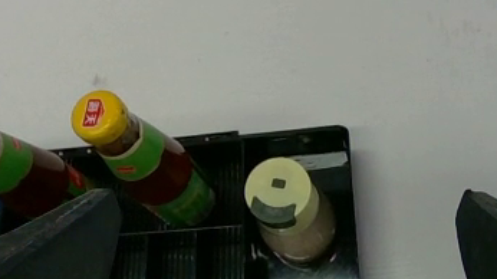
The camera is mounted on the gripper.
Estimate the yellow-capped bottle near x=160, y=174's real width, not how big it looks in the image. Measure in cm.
4.3
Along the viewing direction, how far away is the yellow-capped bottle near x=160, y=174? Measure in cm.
39.5
